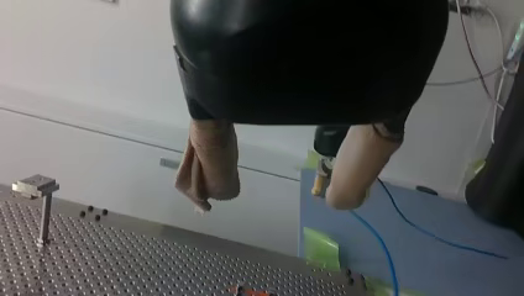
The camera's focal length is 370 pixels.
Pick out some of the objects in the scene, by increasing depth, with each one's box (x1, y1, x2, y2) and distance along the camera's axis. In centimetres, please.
green tape: [303, 227, 340, 271], 78.6 cm
green tape: [303, 150, 320, 170], 124.4 cm
green tape: [472, 159, 486, 175], 135.4 cm

